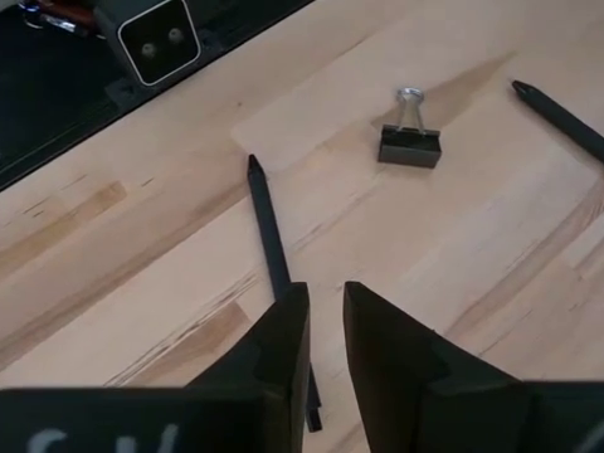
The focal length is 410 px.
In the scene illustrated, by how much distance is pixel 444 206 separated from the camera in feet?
0.74

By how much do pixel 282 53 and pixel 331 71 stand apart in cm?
3.5

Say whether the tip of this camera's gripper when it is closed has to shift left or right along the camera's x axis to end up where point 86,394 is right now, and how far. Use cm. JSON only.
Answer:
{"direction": "left", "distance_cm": 2.6}

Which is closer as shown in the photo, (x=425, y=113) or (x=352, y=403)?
(x=352, y=403)

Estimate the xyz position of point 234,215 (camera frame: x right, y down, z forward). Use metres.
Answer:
(-0.037, -0.006, 0.224)

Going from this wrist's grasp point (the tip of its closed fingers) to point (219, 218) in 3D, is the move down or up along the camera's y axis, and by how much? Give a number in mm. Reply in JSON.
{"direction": "up", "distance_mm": 23}

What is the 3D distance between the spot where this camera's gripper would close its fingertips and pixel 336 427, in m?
0.10

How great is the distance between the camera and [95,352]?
0.20 metres

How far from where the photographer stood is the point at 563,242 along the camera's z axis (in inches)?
8.58

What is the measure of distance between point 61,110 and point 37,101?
1.9cm

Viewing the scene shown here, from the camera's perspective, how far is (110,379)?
191 millimetres

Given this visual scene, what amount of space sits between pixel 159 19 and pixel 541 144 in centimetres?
22.9

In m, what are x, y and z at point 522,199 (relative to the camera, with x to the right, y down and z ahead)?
(0.121, -0.015, 0.228)

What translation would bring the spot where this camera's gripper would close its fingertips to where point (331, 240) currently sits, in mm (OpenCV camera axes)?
(8, -11, 109)

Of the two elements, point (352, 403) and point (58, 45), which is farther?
point (58, 45)

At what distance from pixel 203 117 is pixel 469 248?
172 mm

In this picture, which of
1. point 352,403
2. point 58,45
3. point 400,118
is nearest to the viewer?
point 352,403

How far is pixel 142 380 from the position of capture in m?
0.19

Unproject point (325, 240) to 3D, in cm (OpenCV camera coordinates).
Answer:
(1.2, 0.8, 21.9)

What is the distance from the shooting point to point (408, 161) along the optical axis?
0.764 feet

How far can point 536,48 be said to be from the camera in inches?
10.60

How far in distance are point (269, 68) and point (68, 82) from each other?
131 mm

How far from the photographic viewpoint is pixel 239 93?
256 mm

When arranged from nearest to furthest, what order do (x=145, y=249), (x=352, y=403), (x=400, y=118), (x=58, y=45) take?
(x=352, y=403) → (x=145, y=249) → (x=400, y=118) → (x=58, y=45)

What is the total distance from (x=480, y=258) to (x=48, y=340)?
22.3 centimetres

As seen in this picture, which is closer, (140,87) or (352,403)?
(352,403)

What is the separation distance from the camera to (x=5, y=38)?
10.80 inches
